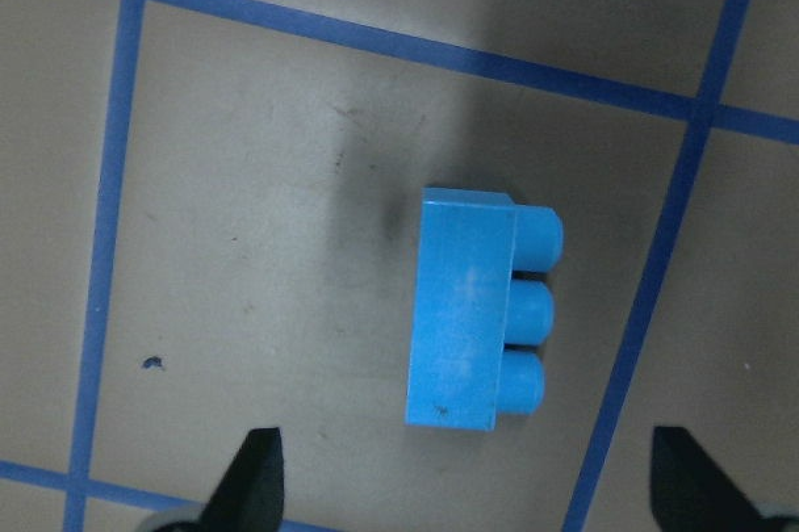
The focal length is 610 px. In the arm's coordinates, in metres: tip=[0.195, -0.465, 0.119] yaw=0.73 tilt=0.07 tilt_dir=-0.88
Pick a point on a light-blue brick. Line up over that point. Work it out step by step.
Light-blue brick: at (480, 309)
Going straight down, the gripper lands at: (457, 325)
Error right in the picture ~ 0.009 m
Error up in the picture ~ 0.007 m
Picture right, in the arm's axes = (cos(yaw), sin(yaw)) = (cos(0.73), sin(0.73)) = (0.745, 0.667)
Picture up, in the arm's axes = (-sin(yaw), cos(yaw)) = (-0.667, 0.745)
Move = error right * picture right + error up * picture up = 0.009 * (0.745, 0.667) + 0.007 * (-0.667, 0.745) = (0.002, 0.011) m
New position = tip + move = (0.195, -0.465) + (0.002, 0.011) = (0.197, -0.454) m
Length of the move = sqrt(0.002**2 + 0.011**2) = 0.011 m
Lined up before the move (within 0.02 m)? 0.011 < 0.02, so yes
